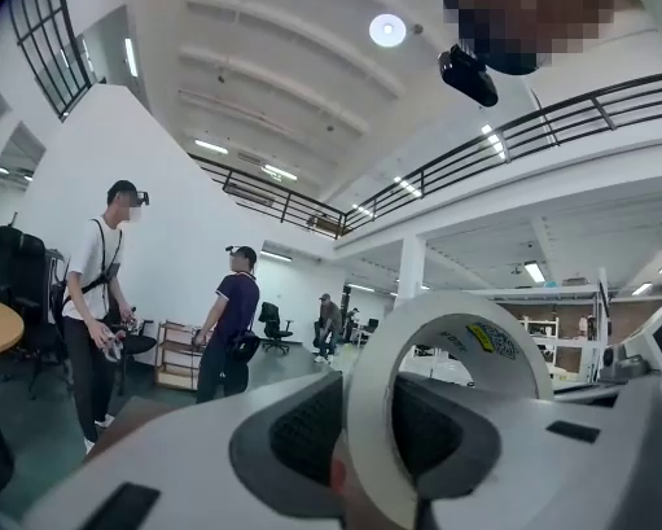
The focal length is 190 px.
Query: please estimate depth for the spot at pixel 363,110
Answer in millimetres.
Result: 4485 mm.
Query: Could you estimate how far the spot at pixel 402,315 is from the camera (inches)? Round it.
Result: 4 in.
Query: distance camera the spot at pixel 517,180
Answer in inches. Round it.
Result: 58 in.
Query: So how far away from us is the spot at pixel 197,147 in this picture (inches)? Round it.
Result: 207 in.
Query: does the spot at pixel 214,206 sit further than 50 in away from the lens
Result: Yes.
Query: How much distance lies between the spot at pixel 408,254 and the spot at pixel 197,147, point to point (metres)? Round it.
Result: 6.98 m.
